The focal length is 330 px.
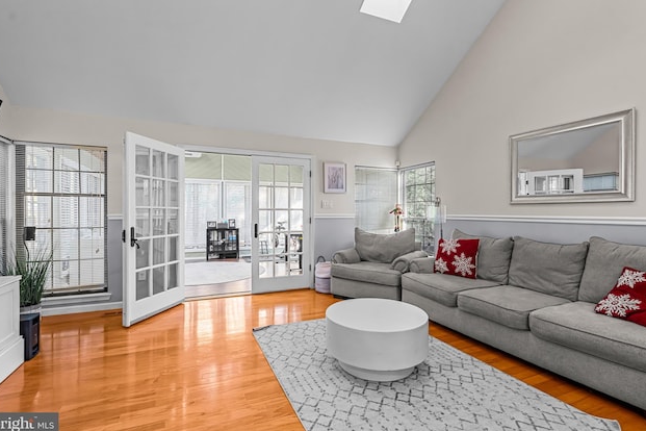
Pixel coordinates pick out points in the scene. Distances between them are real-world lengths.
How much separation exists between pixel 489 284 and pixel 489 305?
593 mm

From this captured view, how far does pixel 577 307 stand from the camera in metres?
2.47

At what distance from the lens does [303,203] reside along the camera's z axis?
4.91 m

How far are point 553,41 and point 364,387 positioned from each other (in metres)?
3.49

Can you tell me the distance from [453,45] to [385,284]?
293 centimetres

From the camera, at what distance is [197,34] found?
10.6ft

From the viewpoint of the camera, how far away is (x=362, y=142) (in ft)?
17.2

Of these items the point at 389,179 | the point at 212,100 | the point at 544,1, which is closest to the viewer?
the point at 544,1

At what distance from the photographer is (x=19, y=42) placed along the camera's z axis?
2.96 metres

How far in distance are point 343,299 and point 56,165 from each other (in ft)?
12.1

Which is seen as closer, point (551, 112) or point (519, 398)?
point (519, 398)

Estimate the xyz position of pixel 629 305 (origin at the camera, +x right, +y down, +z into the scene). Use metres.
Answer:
(2.00, 0.59, 2.19)

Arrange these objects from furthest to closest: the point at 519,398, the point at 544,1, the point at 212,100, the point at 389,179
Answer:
the point at 389,179 → the point at 212,100 → the point at 544,1 → the point at 519,398

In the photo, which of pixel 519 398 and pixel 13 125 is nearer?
pixel 519 398

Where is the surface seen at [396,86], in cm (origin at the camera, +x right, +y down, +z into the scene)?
(97, -168, 435)

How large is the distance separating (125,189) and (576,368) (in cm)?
402

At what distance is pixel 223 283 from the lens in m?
5.31

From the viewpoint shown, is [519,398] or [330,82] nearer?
[519,398]

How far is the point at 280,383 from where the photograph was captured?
89.2 inches

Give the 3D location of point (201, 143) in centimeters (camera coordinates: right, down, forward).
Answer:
(-158, -94, 431)

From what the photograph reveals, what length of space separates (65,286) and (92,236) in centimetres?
61

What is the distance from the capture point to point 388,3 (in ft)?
11.6

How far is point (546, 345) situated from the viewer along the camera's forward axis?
2.37 meters
